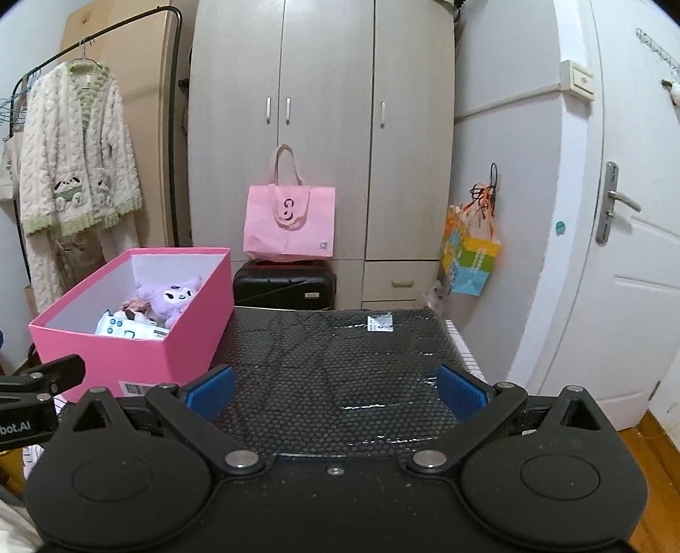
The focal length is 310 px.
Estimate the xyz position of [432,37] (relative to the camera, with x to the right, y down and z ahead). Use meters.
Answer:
(0.381, -0.991, 0.997)

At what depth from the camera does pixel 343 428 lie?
30.8 centimetres

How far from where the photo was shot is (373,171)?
1182 mm

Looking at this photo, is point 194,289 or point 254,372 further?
point 194,289

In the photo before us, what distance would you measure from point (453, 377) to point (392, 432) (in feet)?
0.75

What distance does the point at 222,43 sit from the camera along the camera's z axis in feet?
2.99

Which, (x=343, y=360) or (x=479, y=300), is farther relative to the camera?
(x=479, y=300)

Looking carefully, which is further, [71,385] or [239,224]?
[239,224]

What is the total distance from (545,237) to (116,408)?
0.84m

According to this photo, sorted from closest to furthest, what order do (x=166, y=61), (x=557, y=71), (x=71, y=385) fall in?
(x=71, y=385) → (x=557, y=71) → (x=166, y=61)

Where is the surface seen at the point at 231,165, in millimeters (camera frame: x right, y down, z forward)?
(-404, -423, 1095)

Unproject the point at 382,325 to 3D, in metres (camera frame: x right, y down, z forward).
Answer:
(0.067, 0.078, 0.499)

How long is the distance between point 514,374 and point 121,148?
62.20 inches

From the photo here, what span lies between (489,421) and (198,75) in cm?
132.7

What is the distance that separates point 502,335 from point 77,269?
1820 millimetres

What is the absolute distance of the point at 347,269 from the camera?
1.31 meters

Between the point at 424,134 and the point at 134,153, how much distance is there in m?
1.22

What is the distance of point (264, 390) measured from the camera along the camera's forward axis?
0.36 metres

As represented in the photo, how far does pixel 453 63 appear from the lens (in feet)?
3.44

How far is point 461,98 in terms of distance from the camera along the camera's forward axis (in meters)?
1.14

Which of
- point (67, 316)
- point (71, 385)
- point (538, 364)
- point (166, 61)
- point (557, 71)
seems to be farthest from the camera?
point (166, 61)

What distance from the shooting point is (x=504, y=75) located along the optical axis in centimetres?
77.4

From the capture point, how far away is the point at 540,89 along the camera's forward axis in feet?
1.97
